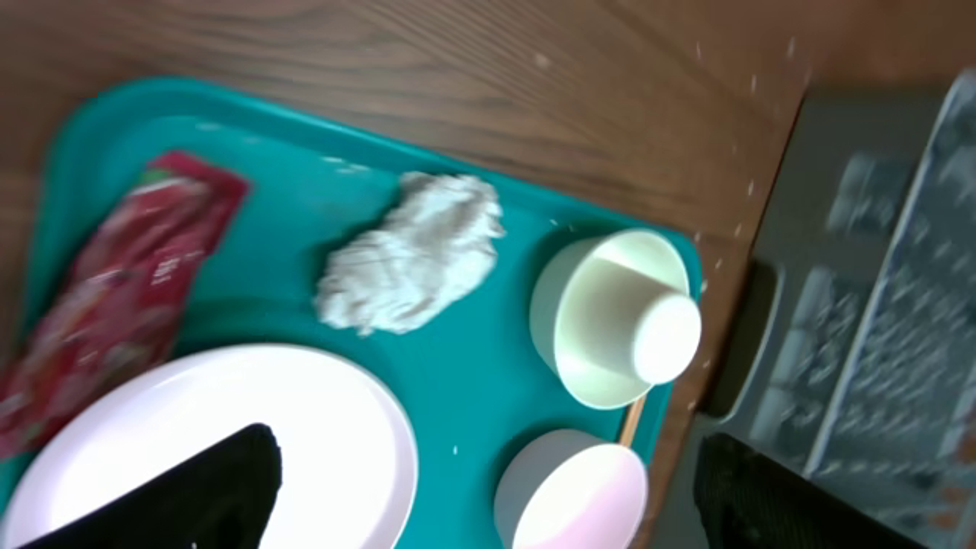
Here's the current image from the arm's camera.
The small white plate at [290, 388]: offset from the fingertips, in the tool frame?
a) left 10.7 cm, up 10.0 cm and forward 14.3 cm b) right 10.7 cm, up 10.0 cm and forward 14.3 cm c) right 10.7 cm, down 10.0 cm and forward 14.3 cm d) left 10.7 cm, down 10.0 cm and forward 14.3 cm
d) left 10.7 cm, down 10.0 cm and forward 14.3 cm
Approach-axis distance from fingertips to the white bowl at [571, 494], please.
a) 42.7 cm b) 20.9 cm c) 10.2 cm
b) 20.9 cm
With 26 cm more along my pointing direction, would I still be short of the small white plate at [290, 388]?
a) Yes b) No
b) No
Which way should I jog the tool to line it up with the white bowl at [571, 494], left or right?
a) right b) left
a) right
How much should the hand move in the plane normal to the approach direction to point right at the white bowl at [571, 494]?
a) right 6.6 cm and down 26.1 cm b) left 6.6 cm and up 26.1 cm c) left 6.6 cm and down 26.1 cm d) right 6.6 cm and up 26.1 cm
a) right 6.6 cm and down 26.1 cm
